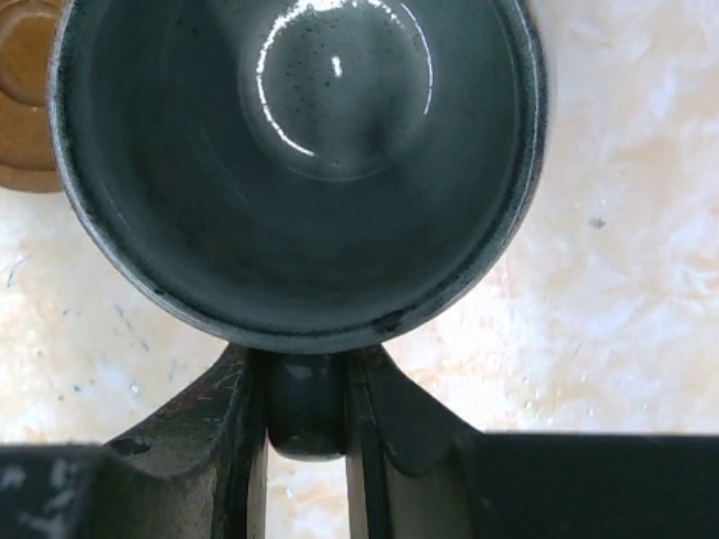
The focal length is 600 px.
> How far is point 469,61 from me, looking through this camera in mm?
Point 469,61 has a depth from the camera of 107 mm.
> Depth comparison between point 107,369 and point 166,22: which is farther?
Between point 107,369 and point 166,22, the object deeper in the scene is point 107,369.
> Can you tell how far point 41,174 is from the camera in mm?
Point 41,174 has a depth from the camera of 230 mm.
